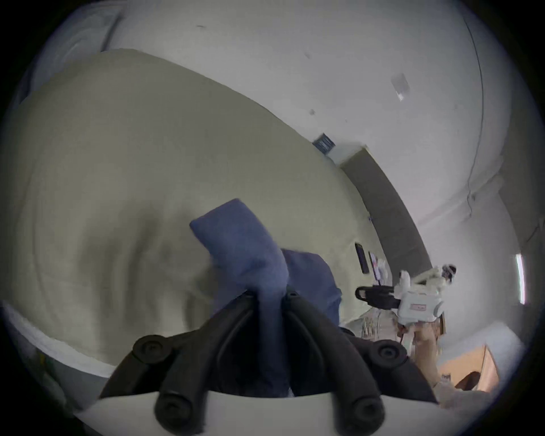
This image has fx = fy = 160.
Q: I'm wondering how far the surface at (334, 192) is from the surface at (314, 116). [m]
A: 0.667
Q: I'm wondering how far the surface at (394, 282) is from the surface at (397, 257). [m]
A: 0.162
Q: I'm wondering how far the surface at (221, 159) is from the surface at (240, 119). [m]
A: 0.319
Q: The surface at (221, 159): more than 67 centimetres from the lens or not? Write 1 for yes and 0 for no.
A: 0
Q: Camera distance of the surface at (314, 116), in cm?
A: 101.8
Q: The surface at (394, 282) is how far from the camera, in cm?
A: 76.0
